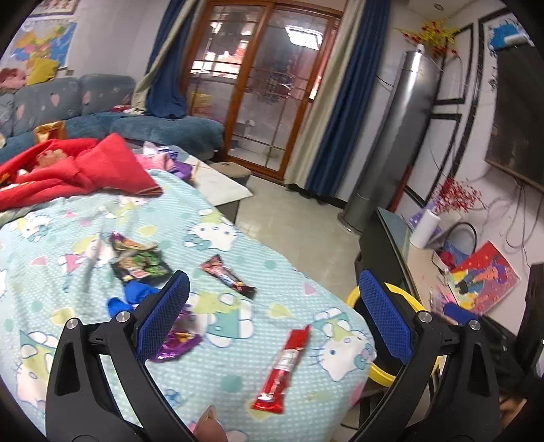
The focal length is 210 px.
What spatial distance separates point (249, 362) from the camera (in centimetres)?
18.1

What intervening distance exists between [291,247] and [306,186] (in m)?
0.862

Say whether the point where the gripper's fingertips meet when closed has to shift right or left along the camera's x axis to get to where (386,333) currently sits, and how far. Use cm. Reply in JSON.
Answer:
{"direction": "right", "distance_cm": 5.2}

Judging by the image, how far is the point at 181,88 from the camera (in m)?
2.084

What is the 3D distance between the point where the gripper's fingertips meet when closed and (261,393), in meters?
0.135

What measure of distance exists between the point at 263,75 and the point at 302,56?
1.668 ft

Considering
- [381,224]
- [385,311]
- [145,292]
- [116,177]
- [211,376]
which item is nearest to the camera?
[385,311]

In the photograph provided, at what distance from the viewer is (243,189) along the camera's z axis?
2.898ft

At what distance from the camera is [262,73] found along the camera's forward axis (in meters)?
1.986

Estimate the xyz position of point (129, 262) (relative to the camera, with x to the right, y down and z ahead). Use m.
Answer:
(-0.179, 0.057, 0.215)

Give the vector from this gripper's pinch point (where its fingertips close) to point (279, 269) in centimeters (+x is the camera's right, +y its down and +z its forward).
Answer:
(1.3, 4.8, 19.0)

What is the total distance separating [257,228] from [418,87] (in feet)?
5.780

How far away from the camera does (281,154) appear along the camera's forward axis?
2.319 metres

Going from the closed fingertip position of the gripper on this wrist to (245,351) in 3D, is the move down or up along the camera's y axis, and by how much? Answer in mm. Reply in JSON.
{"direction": "down", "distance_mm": 111}

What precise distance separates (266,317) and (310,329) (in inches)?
2.23

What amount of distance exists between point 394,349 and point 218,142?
2359mm

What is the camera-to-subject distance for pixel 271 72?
1966mm

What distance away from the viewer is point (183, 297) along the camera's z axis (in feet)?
0.315

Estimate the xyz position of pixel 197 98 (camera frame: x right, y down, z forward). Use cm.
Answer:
(-93.6, -148.8, 222.2)

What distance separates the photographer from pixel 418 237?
0.868 meters

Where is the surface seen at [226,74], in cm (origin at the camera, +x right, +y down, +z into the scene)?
(-53.9, -169.1, 203.5)

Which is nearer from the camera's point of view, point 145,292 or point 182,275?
point 182,275

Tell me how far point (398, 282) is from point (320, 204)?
4.856 feet

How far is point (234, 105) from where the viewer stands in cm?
213.1

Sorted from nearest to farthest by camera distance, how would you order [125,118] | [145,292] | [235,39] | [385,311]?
[385,311] < [145,292] < [125,118] < [235,39]

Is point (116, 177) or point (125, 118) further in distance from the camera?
point (125, 118)

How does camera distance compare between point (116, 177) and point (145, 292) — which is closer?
point (145, 292)
